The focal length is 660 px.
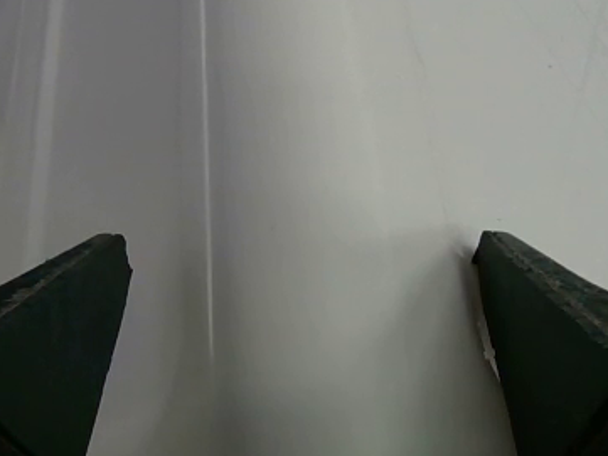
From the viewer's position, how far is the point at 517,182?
0.182 m

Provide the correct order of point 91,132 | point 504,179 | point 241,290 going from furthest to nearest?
point 91,132 > point 504,179 > point 241,290

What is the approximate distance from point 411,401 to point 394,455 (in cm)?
1.1

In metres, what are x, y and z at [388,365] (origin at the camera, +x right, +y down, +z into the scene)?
(0.016, 0.026, 0.129)

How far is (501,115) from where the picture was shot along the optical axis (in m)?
0.190

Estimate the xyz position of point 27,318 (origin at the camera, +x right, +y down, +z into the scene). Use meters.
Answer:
(-0.043, 0.014, 0.104)

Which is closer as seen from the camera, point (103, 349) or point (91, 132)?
point (103, 349)

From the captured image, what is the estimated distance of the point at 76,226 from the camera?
23.0 cm

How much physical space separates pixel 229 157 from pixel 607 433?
3.79 inches

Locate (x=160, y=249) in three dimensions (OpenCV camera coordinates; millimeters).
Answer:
(-37, 5, 172)

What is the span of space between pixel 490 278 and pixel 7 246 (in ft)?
0.777

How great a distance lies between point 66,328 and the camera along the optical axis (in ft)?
0.389

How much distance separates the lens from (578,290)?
0.103 metres

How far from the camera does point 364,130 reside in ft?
0.492

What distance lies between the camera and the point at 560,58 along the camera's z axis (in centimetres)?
23.2

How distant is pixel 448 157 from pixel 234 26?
63mm

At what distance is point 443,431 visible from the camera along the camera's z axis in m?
0.132

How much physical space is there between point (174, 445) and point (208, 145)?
0.220ft

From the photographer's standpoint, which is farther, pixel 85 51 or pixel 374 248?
pixel 85 51

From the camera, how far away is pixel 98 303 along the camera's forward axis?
0.135 metres

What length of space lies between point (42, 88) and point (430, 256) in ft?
0.719

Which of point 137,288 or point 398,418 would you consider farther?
point 137,288

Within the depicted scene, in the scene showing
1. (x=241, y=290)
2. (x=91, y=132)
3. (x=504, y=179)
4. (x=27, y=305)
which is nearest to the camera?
(x=27, y=305)
